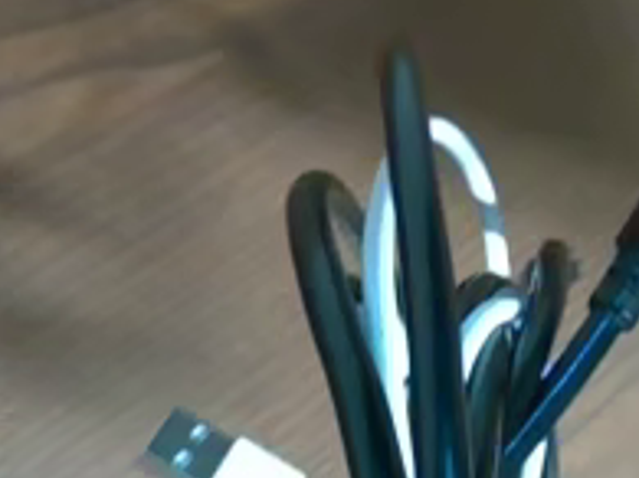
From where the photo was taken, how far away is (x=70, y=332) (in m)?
0.295

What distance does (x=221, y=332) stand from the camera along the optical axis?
313 millimetres

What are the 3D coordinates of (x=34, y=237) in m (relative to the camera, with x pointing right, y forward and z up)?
(-0.075, 0.295, 0.000)

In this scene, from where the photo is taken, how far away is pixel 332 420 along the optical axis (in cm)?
32.4

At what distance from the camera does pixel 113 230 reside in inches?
11.99

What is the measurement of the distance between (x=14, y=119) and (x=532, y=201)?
0.566ft

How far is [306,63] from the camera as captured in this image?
1.117 feet

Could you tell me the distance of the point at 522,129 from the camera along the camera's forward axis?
14.75 inches

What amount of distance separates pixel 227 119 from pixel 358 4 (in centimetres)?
6.3

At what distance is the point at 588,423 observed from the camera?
0.367 metres

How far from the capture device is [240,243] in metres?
0.321

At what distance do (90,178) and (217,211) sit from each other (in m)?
0.037

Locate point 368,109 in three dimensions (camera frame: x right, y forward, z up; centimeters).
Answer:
(1.7, 34.7, 4.1)

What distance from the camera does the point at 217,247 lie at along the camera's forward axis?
31.7 centimetres

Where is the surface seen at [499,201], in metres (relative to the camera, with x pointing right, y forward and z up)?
(0.062, 0.364, 0.013)
